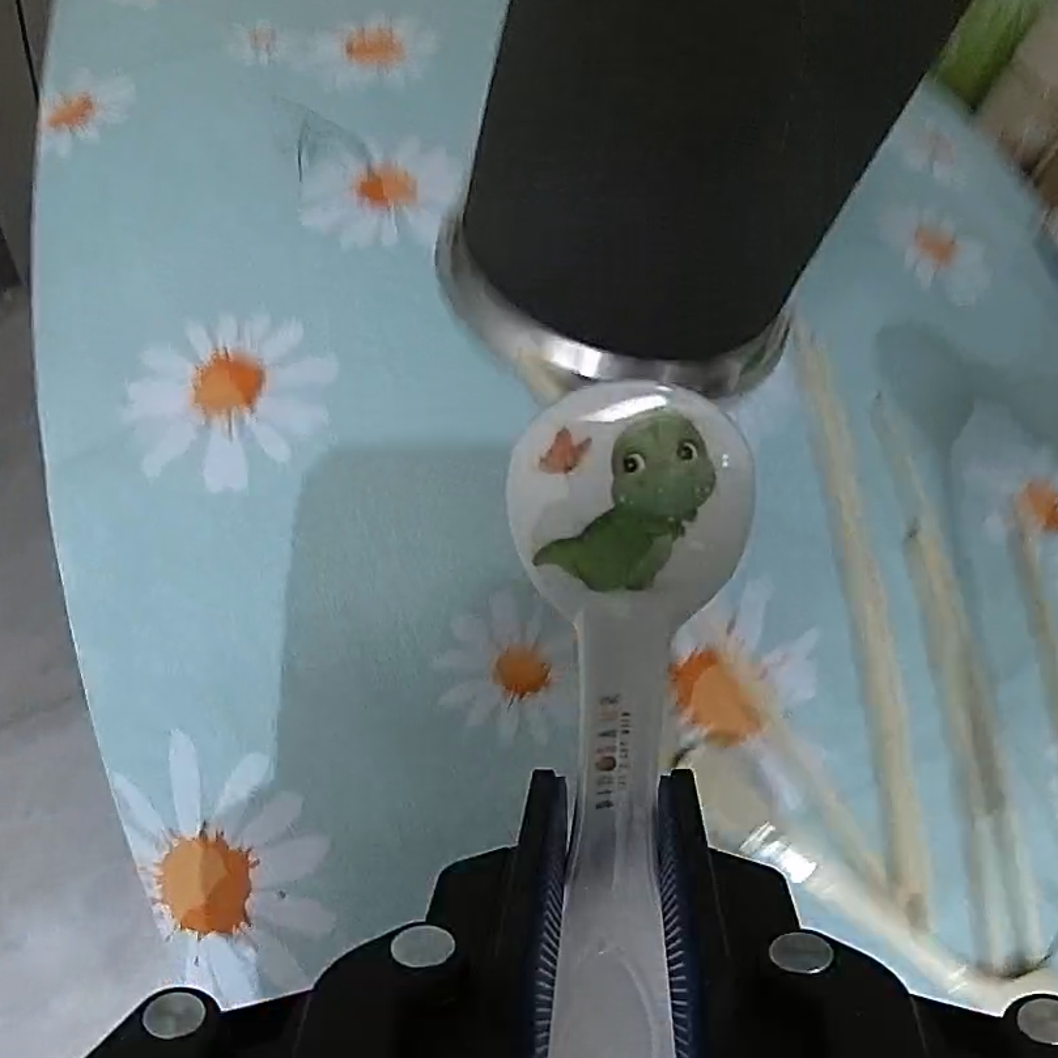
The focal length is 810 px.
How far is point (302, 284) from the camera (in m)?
0.223
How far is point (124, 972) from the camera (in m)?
0.816
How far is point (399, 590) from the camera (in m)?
0.193
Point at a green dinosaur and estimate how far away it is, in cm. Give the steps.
Position in the image: (661, 455)
Edges: (583, 583), (694, 426)
Apparent size = √((694 − 583)² + (583 − 426)²) = 192 px
Real size ≈ 2.5 cm
Depth = focal length × real size / apparent size = 810 × 2.5 / 192 = 10.5 cm
